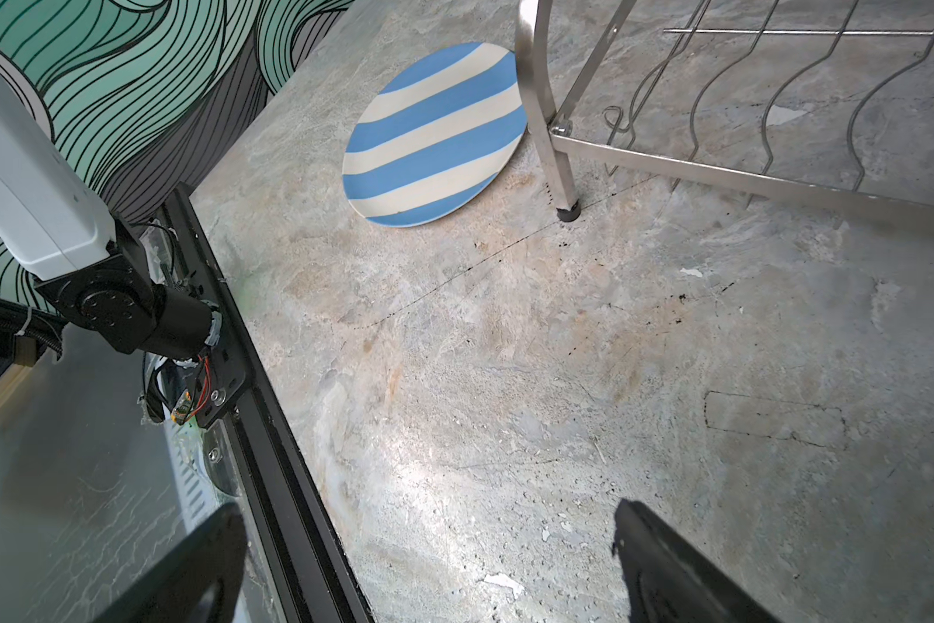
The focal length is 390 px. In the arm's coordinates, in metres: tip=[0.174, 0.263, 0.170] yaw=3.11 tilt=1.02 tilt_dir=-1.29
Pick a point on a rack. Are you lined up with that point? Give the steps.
Rack: at (780, 34)
Where the gripper would land if it went straight down: (552, 519)
Gap right in the picture: about 0.193 m
Gap up in the picture: about 0.272 m
Picture right, in the arm's axes = (cos(yaw), sin(yaw)) = (cos(3.11), sin(3.11)) = (-1.000, 0.032)
Picture up, in the arm's axes = (-sin(yaw), cos(yaw)) = (-0.032, -1.000)
Move = gap right * picture right + gap up * picture up = 0.193 * (-1.000, 0.032) + 0.272 * (-0.032, -1.000) = (-0.202, -0.266) m
Target = tip + move = (0.174, 0.263) + (-0.202, -0.266) = (-0.028, -0.003) m
Distance to move = sqrt((-0.202)^2 + (-0.266)^2) = 0.334 m
Lined up (within 0.02 m)? 0.334 >= 0.02, so no
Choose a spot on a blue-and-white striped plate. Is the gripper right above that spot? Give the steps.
Blue-and-white striped plate: at (440, 127)
Where the gripper would land if it went straight down: (552, 519)
Gap right in the picture: about -0.059 m
Gap up in the picture: about 0.321 m
Picture right, in the arm's axes = (cos(yaw), sin(yaw)) = (cos(3.11), sin(3.11)) = (-1.000, 0.032)
Picture up, in the arm's axes = (-sin(yaw), cos(yaw)) = (-0.032, -1.000)
Move = gap right * picture right + gap up * picture up = -0.059 * (-1.000, 0.032) + 0.321 * (-0.032, -1.000) = (0.049, -0.323) m
Target = tip + move = (0.174, 0.263) + (0.049, -0.323) = (0.223, -0.060) m
Distance to move = sqrt(0.049^2 + (-0.323)^2) = 0.327 m
Lined up (within 0.02 m)? 0.327 >= 0.02, so no
